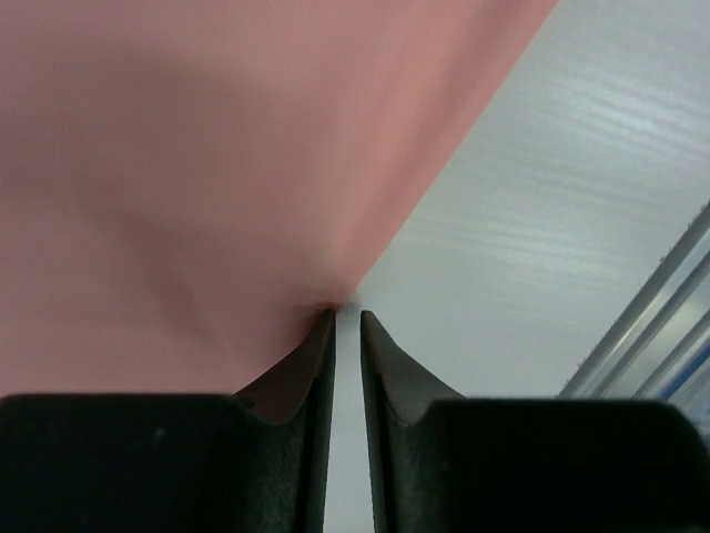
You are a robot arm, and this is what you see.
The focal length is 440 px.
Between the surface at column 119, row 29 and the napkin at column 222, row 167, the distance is 3.7 cm.
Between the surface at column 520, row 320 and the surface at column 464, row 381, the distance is 3.7 cm.
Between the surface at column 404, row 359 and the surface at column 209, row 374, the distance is 8.3 cm.
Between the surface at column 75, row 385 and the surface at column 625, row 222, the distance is 20.3 cm.
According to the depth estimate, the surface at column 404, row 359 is 10.1 cm from the camera.
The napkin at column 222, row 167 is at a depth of 11.5 cm.
